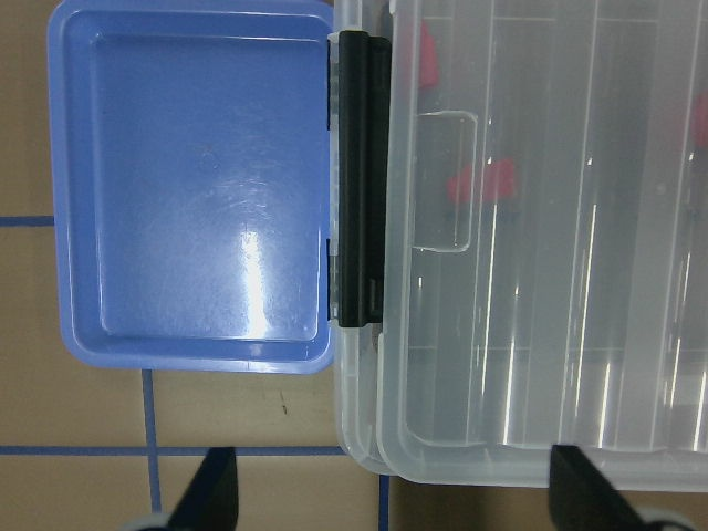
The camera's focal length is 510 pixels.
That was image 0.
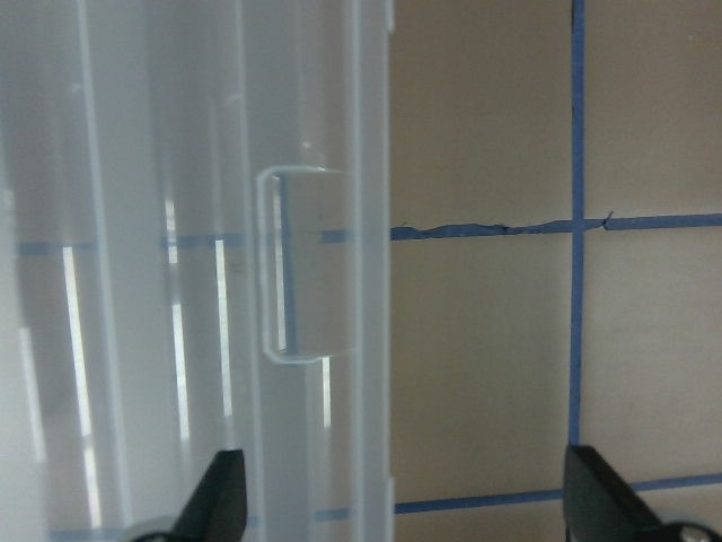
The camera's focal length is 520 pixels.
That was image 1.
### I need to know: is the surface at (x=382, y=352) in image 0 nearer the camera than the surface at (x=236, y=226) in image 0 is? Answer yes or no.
Yes

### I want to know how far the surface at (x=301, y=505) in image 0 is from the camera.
Depth: 53.1 cm.

